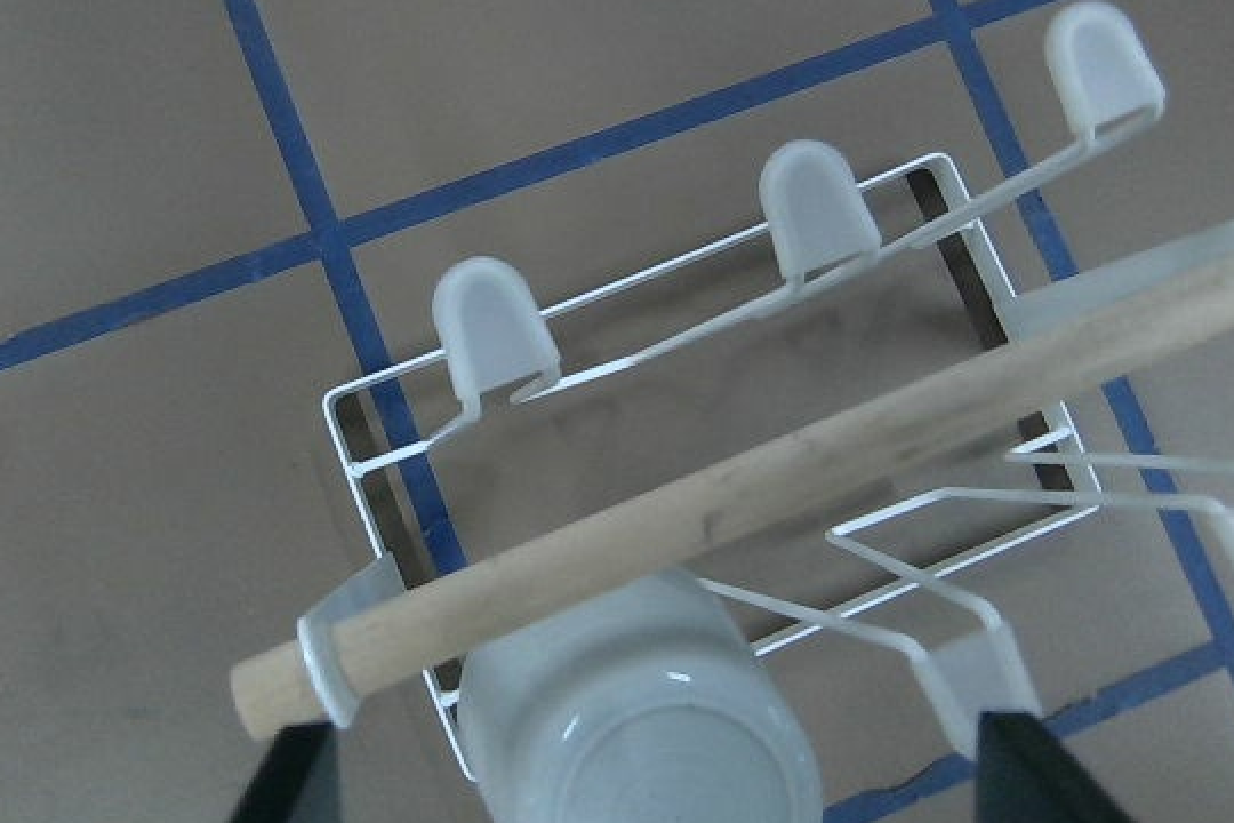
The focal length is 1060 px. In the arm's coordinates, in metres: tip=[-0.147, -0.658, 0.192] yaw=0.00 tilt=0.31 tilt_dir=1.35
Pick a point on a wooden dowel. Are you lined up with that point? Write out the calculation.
Wooden dowel: pixel (796, 474)
Spot straight below the gripper: (626, 712)
Gap right in the image ~ 0.029 m
Gap up in the image ~ 0.041 m
Image right, in the arm's axes = (cos(yaw), sin(yaw)) = (cos(0.00), sin(0.00)) = (1.000, 0.000)
Image up, in the arm's axes = (-sin(yaw), cos(yaw)) = (0.000, 1.000)
Move = gap right * image right + gap up * image up = 0.029 * (1.000, 0.000) + 0.041 * (0.000, 1.000) = (0.029, 0.041) m
Goal = tip + move = (-0.147, -0.658) + (0.029, 0.041) = (-0.118, -0.617) m
Length of the move = sqrt(0.029**2 + 0.041**2) = 0.050 m
Lined up (within 0.02 m)? 0.050 >= 0.02, so no
